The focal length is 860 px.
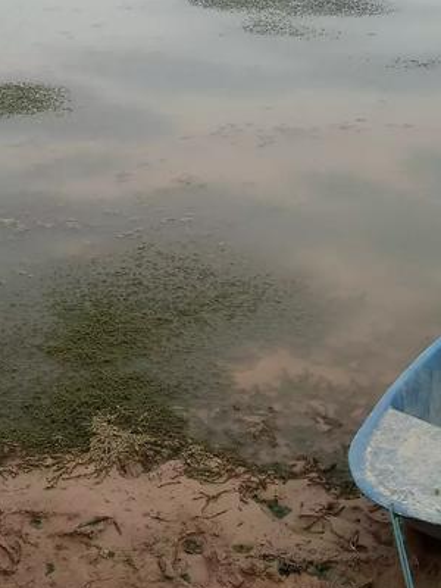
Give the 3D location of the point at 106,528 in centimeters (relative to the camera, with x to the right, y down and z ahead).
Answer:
(-65, 132, 490)

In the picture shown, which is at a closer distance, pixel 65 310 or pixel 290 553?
pixel 290 553

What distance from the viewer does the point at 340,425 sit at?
229 inches

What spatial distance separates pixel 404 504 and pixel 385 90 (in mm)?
8941

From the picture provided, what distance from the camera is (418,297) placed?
7.31m

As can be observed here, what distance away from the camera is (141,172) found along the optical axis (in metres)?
9.72

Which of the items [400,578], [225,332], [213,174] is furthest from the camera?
[213,174]

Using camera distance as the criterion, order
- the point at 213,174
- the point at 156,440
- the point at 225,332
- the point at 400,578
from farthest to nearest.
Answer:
the point at 213,174
the point at 225,332
the point at 156,440
the point at 400,578

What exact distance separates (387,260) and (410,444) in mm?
3403

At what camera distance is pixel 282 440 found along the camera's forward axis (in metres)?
5.66

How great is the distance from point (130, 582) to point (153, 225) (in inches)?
178

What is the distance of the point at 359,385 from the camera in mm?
6208

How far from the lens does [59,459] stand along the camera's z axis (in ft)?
17.9

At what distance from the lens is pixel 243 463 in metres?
5.44

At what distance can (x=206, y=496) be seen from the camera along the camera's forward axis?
5169 millimetres

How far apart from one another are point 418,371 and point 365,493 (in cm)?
107

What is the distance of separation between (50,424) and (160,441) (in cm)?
77

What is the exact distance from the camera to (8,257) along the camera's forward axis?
7.93m

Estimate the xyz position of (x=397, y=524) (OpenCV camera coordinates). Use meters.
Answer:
(0.84, 1.10, 4.32)

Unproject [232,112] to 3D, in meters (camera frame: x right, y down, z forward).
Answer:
(0.16, -2.43, 11.46)

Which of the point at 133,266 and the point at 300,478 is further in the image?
the point at 133,266

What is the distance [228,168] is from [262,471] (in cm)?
507

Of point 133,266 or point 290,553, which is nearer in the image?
point 290,553
